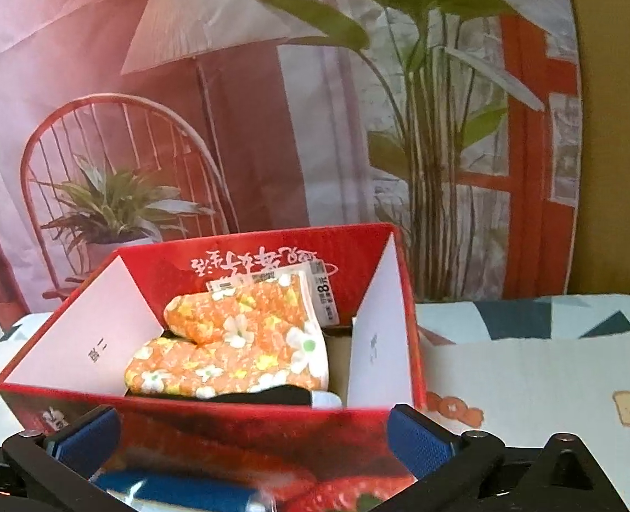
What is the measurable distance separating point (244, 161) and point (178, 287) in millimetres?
218

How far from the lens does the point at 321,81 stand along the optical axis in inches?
19.82

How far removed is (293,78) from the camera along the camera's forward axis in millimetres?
506

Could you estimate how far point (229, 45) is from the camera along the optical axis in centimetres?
49.1

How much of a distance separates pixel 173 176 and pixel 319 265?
1.020ft

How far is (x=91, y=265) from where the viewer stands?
698 millimetres

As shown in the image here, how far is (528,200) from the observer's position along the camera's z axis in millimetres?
522

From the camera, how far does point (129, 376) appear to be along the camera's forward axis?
382mm

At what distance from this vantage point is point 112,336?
392mm

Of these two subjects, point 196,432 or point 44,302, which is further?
point 44,302

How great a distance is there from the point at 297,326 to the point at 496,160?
0.350 metres

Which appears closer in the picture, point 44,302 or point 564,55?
point 564,55

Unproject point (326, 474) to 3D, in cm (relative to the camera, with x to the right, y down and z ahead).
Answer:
(1.0, 12.4, 21.3)

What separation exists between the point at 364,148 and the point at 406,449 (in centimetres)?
47.6

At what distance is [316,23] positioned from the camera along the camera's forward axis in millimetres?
465

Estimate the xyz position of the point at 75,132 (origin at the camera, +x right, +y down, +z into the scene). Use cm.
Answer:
(-38.0, -21.5, 57.1)

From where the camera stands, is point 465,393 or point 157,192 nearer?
point 465,393

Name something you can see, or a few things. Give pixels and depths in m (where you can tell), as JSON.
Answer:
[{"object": "blue packet", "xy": [175, 493], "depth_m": 0.217}, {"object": "socks", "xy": [239, 350], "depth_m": 0.408}, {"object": "dark sock", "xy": [274, 396]}, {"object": "table cloth", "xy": [546, 423], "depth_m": 0.303}]
